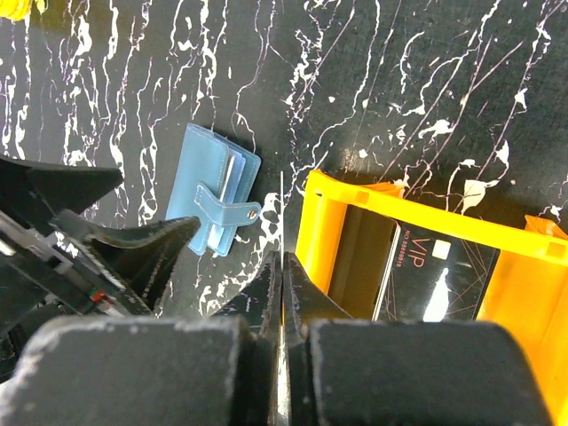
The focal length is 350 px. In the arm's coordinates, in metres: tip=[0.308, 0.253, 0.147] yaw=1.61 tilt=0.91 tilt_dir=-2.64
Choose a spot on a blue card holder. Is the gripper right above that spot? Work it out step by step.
Blue card holder: at (206, 151)
Going straight down, the gripper lands at: (366, 230)
Offset right in the picture ≈ -0.136 m
Offset up in the picture ≈ 0.062 m
Picture right, in the arm's axes = (cos(yaw), sin(yaw)) = (cos(1.61), sin(1.61)) = (-0.039, 0.999)
Picture up, in the arm's axes = (-sin(yaw), cos(yaw)) = (-0.999, -0.039)
Move = offset right × picture right + offset up × picture up = -0.136 × (-0.039, 0.999) + 0.062 × (-0.999, -0.039) = (-0.057, -0.138) m
New position = tip + move = (0.308, 0.253) + (-0.057, -0.138) = (0.251, 0.115) m
Distance to move = √((-0.057)² + (-0.138)²) = 0.149 m
Lined up (within 0.02 m)? 0.149 ≥ 0.02, so no
